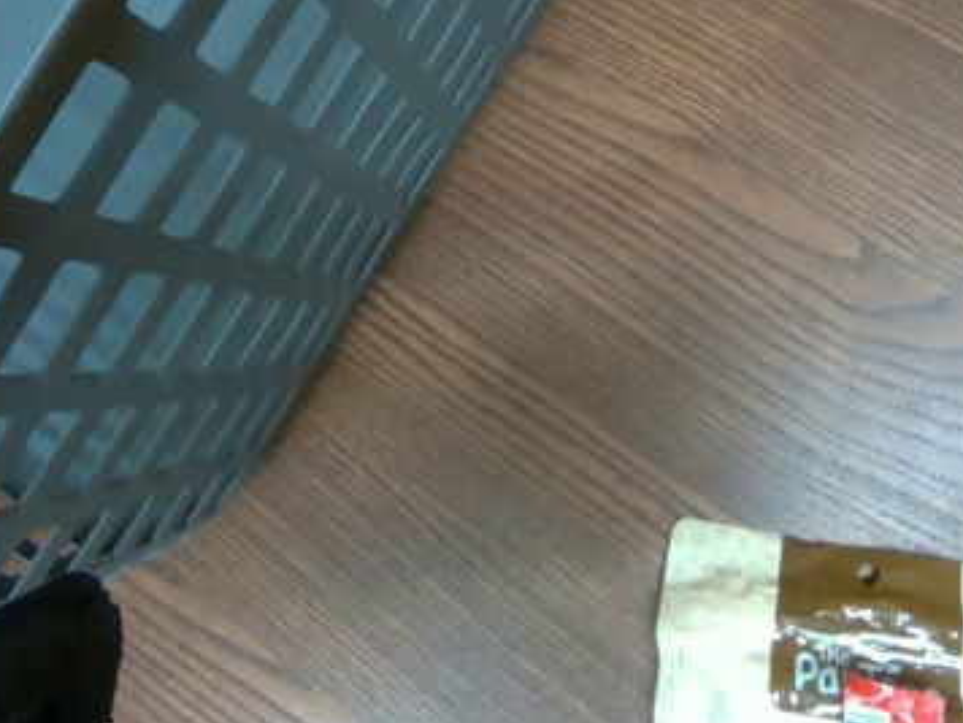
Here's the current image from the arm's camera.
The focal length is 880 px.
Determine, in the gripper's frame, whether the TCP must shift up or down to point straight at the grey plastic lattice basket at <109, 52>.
Up.

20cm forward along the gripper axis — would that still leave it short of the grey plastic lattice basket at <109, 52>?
Nope.

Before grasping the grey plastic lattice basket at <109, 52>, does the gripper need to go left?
Yep.

